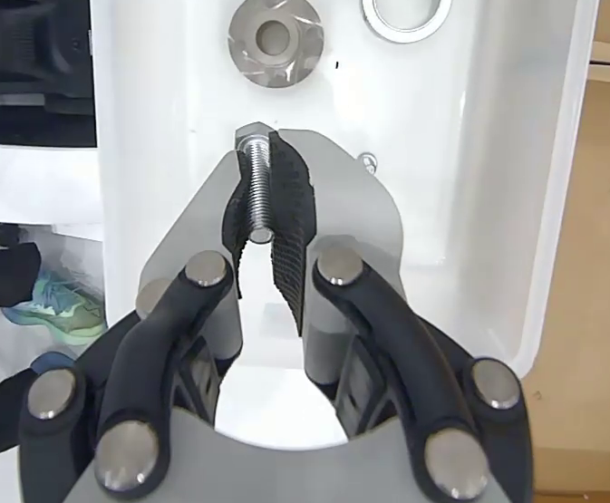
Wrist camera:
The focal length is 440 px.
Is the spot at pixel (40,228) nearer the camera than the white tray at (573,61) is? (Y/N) N
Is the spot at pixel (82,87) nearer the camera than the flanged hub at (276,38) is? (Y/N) N
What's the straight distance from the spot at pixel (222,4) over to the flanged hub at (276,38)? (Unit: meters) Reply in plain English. The distance of the spot at pixel (222,4) from the flanged hub at (276,38) is about 0.045 m.
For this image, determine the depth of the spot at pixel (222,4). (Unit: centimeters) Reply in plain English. The depth of the spot at pixel (222,4) is 23.5 cm.
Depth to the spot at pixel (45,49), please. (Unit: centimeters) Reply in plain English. Relative to the camera, the spot at pixel (45,49) sits at a depth of 58.7 cm.
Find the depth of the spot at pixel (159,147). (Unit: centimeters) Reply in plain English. The spot at pixel (159,147) sits 27.3 cm from the camera.
